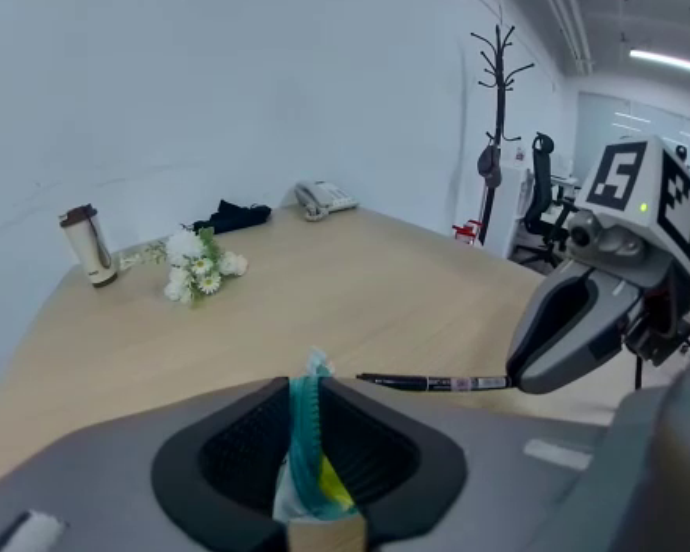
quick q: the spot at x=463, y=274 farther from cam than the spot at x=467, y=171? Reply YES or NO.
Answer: NO
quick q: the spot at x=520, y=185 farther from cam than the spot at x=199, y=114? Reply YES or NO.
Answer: YES
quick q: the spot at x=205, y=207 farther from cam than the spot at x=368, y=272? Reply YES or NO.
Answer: YES
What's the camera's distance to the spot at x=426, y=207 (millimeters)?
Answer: 1398 mm
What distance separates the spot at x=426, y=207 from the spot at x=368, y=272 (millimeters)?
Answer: 1135 mm
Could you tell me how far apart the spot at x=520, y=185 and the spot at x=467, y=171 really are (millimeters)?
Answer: 490 mm
